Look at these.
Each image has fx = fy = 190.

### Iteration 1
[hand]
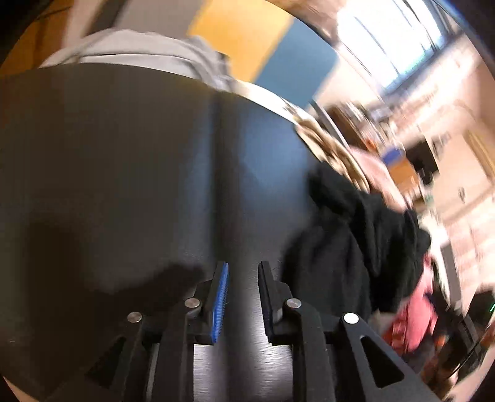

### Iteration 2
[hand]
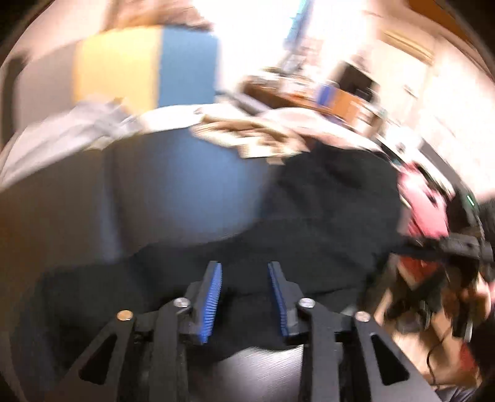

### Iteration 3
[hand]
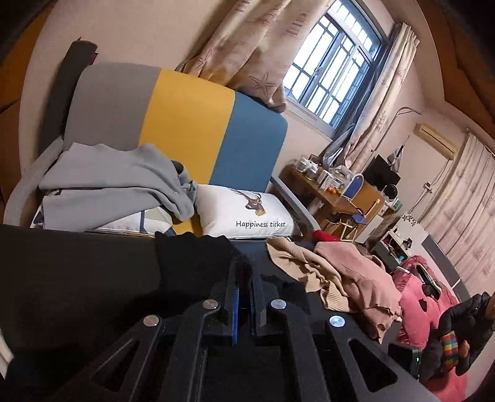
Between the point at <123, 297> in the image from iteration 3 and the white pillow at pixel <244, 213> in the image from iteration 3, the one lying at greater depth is the white pillow at pixel <244, 213> in the image from iteration 3.
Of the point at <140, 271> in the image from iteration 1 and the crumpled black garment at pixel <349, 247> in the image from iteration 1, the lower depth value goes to the point at <140, 271> in the image from iteration 1.
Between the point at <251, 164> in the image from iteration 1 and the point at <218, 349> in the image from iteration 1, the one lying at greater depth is the point at <251, 164> in the image from iteration 1.
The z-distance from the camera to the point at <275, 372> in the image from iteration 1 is 0.141 m.
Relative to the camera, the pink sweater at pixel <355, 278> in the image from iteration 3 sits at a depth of 0.499 m.
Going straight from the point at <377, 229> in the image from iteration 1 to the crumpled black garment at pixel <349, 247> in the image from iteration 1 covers 0.098 m.
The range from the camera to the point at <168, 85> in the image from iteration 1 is 0.282 m.
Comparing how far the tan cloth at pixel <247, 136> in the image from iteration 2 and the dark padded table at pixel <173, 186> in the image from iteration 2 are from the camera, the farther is the tan cloth.
